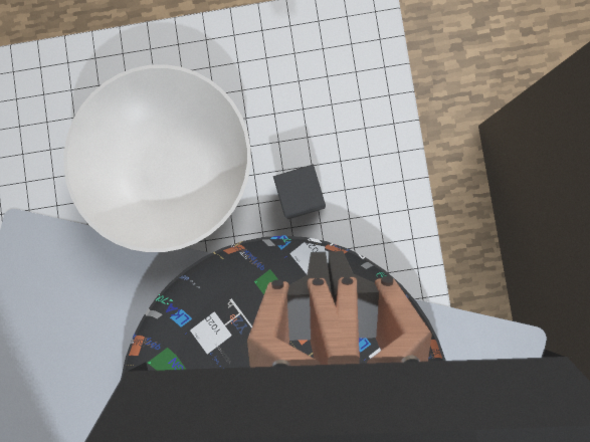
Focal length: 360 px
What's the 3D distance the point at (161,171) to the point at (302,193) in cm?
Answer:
13.9
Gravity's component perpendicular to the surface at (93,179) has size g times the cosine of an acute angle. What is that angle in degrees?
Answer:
52
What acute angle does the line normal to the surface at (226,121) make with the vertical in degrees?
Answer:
52
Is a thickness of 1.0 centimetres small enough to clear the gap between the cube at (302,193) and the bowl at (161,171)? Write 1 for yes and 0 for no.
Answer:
1
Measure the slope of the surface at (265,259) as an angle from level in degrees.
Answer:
32
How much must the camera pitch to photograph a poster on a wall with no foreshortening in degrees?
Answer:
84
